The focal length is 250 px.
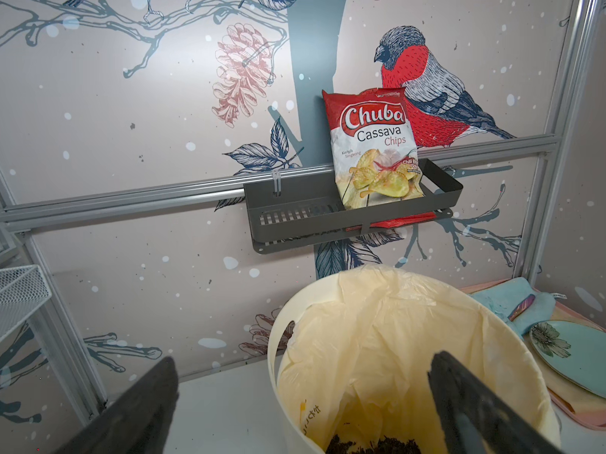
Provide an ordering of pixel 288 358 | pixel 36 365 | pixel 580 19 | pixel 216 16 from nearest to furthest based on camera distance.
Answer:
pixel 288 358
pixel 216 16
pixel 36 365
pixel 580 19

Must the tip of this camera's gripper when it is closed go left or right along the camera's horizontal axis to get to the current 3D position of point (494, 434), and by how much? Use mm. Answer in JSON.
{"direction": "right", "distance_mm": 51}

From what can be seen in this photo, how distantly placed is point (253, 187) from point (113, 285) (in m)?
0.356

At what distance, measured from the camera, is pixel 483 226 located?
738 mm

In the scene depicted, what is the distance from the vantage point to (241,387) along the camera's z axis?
572mm

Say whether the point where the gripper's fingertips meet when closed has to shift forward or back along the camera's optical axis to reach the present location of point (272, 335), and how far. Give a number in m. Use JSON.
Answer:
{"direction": "forward", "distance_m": 0.199}

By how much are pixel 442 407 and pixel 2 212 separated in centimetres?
63.6

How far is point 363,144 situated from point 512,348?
1.169 feet

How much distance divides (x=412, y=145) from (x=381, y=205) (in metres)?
0.149

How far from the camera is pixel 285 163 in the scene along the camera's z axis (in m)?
0.552

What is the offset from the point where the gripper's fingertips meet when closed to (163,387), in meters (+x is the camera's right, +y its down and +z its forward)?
(-0.046, 0.002, -0.010)

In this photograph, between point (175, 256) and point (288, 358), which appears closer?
point (288, 358)

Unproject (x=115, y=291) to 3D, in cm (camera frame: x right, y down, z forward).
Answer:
(-39.6, 12.6, 53.4)

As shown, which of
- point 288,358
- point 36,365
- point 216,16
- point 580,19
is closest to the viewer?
point 288,358

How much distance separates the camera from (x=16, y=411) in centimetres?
42.6

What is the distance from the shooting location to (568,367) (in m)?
0.541

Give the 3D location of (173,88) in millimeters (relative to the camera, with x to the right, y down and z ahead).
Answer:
(-234, -234, 452)

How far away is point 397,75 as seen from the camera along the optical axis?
552mm

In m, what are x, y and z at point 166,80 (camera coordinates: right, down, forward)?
(-0.243, -0.244, 0.446)

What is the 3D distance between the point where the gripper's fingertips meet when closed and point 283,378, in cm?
25.2

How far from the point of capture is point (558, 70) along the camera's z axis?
62.0 cm

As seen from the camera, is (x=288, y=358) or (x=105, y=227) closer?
(x=288, y=358)

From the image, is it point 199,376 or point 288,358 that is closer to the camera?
point 288,358

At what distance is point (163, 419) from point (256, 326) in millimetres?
599

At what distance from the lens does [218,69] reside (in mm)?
464

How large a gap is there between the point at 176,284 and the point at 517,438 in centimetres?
60.8

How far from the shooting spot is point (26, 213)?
41.4cm
